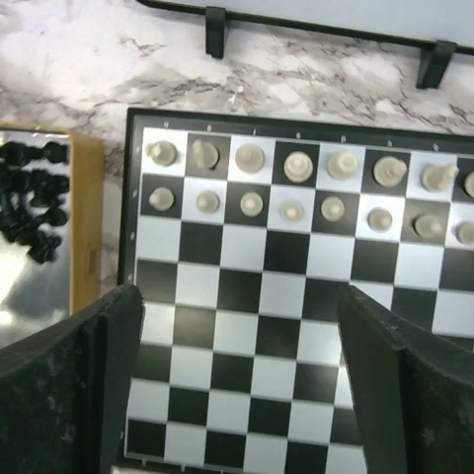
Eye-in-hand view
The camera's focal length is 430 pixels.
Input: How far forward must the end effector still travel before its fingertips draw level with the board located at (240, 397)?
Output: 37 mm
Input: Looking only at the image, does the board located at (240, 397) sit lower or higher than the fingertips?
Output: lower
